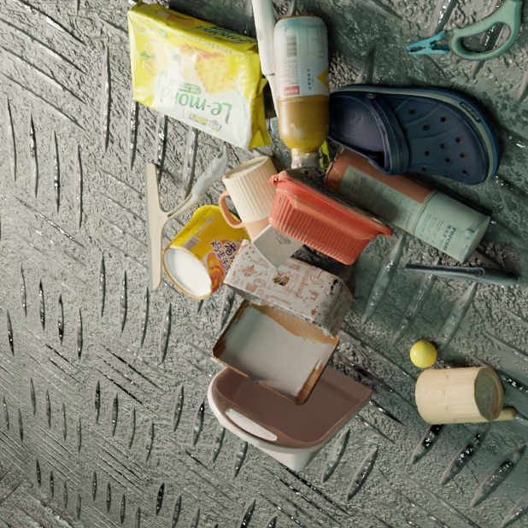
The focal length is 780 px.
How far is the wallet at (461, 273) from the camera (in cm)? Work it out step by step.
Edges: (406, 264), (518, 280)
Actual size ~ 15.0 cm
Size in the image = sqrt((518 - 406)**2 + (280 - 264)**2) = 113 px
Distance = focal length * actual size / size in the image = 780 * 15.0 / 113 = 103.5 cm
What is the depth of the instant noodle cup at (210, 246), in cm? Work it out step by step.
Edges: (227, 223), (175, 287)
Actual size ~ 14.0 cm
Size in the image = sqrt((227 - 175)**2 + (287 - 223)**2) = 82 px
Distance = focal length * actual size / size in the image = 780 * 14.0 / 82 = 133.2 cm
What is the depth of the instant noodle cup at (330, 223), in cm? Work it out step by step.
Edges: (277, 173), (391, 235)
Actual size ~ 17.3 cm
Size in the image = sqrt((391 - 277)**2 + (235 - 173)**2) = 130 px
Distance = focal length * actual size / size in the image = 780 * 17.3 / 130 = 103.8 cm
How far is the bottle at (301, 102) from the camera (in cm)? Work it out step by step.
Edges: (300, 15), (303, 170)
Actual size ~ 19.7 cm
Size in the image = sqrt((303 - 300)**2 + (170 - 15)**2) = 155 px
Distance = focal length * actual size / size in the image = 780 * 19.7 / 155 = 99.1 cm
